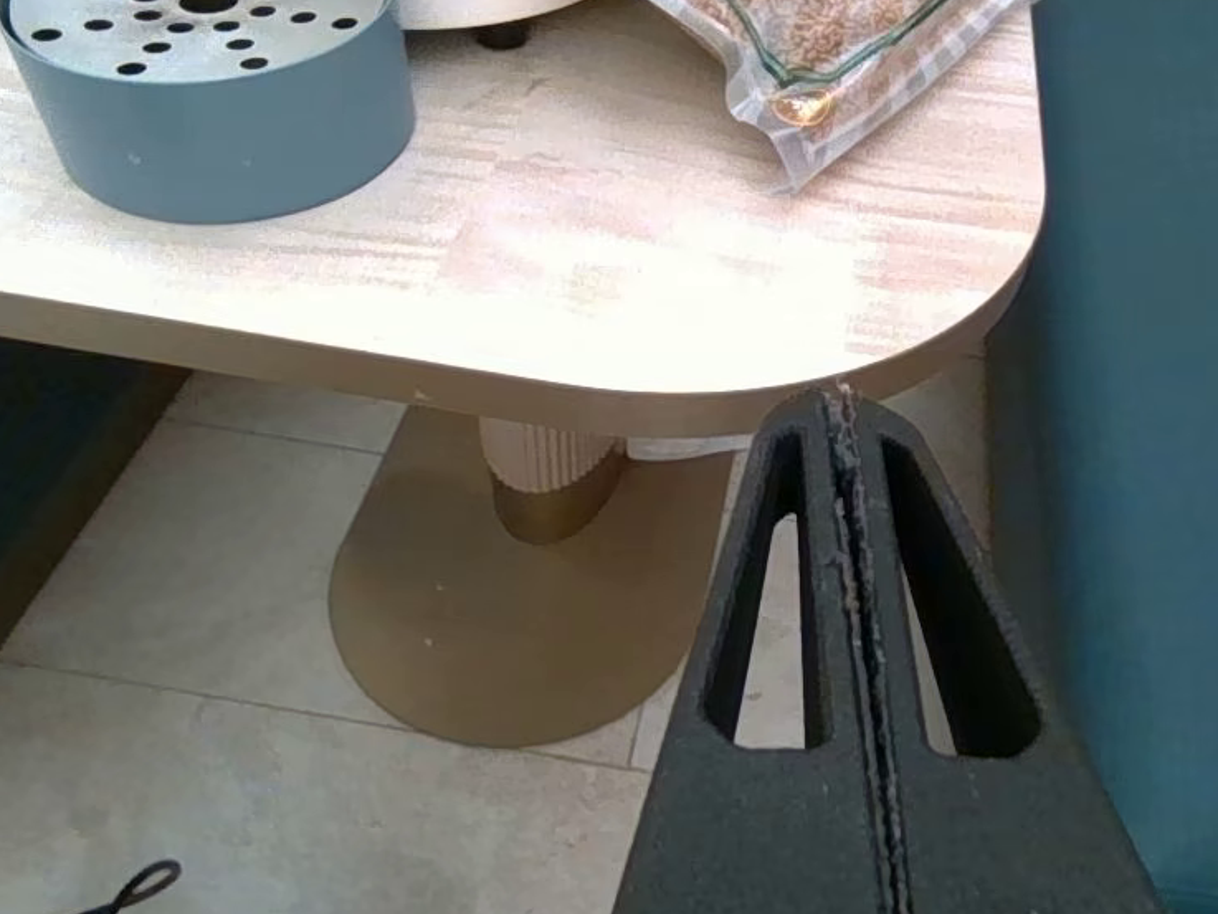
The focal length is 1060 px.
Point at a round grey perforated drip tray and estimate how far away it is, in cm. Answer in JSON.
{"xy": [197, 19], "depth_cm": 34.4}
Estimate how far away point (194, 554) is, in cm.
108.7
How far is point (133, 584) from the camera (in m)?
1.059
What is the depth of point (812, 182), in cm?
39.8
